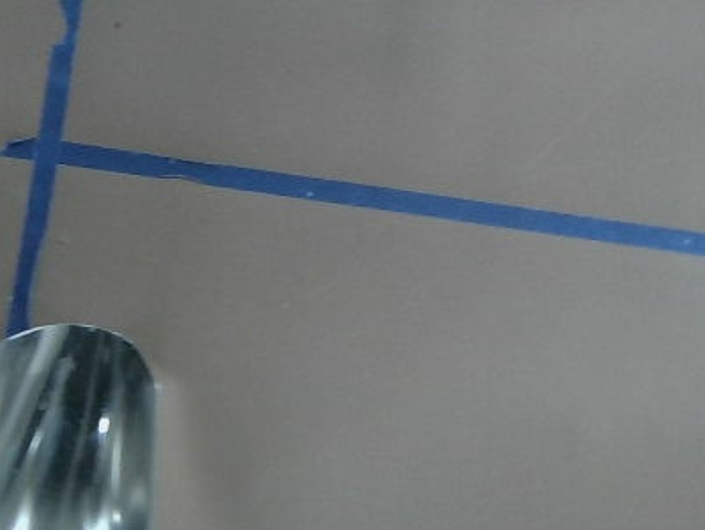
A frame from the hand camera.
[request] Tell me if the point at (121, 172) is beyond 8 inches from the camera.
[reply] yes
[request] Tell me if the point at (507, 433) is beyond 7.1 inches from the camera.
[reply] yes
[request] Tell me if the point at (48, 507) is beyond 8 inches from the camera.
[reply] yes
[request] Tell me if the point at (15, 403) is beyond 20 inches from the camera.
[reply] no
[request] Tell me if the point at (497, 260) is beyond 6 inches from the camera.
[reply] yes
